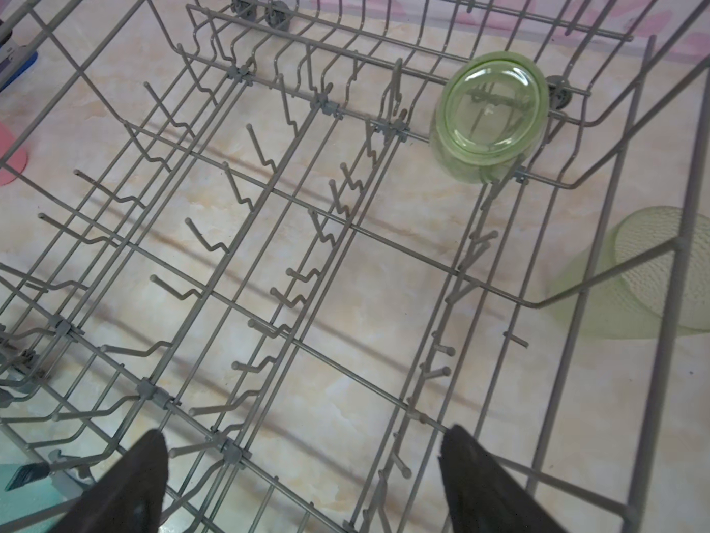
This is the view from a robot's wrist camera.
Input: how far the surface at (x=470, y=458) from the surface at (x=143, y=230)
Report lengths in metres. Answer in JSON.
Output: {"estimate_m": 0.363}
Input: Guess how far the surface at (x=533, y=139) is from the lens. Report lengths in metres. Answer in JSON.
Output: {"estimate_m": 0.227}
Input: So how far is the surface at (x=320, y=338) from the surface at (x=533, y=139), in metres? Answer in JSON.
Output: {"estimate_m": 0.212}
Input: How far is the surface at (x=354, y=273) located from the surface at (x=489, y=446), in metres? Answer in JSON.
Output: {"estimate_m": 0.169}
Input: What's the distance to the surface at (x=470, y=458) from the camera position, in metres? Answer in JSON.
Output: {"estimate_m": 0.085}
